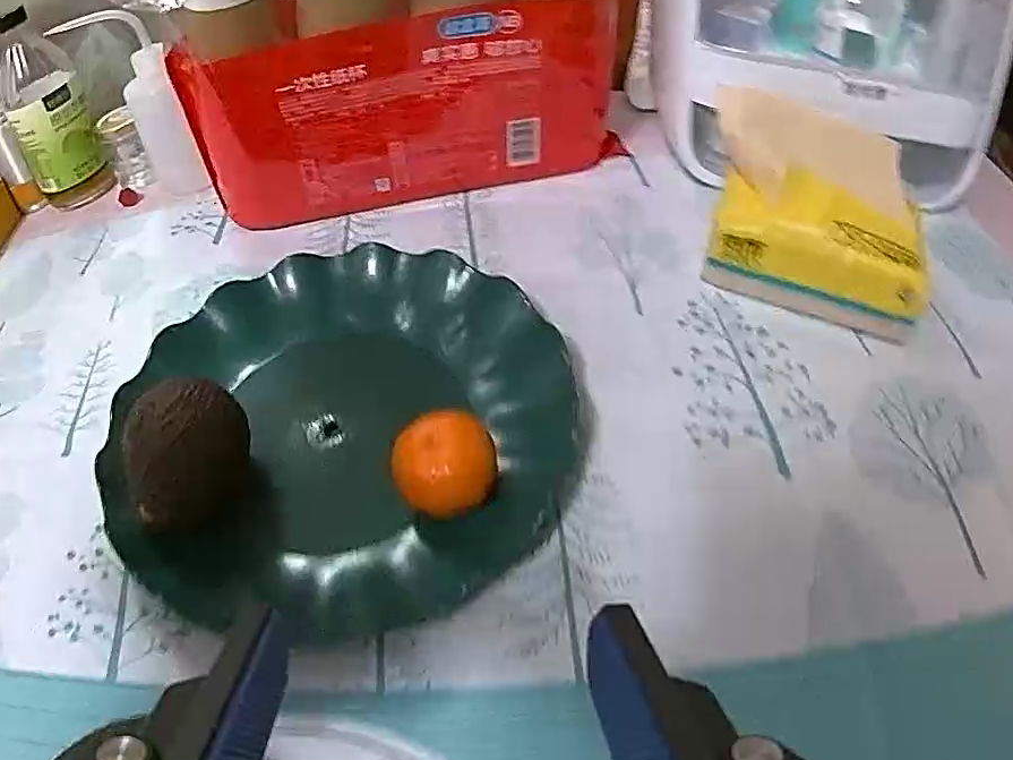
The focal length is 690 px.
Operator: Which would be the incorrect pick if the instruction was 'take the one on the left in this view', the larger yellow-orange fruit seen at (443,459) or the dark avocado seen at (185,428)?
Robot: the larger yellow-orange fruit
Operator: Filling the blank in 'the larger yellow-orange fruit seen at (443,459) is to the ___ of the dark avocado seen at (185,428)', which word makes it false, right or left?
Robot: left
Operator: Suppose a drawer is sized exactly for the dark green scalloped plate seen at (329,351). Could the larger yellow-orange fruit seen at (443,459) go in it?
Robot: yes
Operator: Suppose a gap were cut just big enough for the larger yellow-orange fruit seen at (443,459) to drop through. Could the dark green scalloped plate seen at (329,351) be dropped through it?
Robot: no
